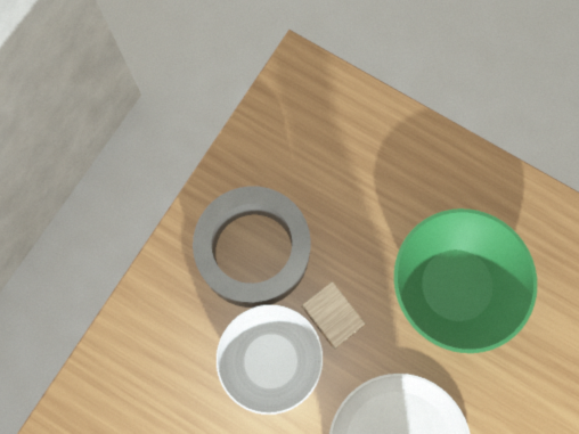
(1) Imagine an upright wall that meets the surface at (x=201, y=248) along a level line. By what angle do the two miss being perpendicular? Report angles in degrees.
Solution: 0 degrees
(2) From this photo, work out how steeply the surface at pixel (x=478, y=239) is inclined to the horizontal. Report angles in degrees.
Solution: 51 degrees
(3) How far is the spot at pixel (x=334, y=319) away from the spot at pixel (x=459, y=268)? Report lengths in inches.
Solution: 5 in
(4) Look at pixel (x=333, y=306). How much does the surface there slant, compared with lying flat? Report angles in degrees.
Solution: 0 degrees
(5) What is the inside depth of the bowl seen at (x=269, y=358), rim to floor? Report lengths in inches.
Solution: 2 in
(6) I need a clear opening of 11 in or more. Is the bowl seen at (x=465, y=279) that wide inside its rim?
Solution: No
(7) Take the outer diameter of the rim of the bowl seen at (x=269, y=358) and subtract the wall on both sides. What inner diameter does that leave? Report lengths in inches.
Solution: 4 in
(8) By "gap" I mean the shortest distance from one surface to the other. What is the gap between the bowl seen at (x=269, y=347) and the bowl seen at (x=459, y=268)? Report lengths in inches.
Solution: 3 in
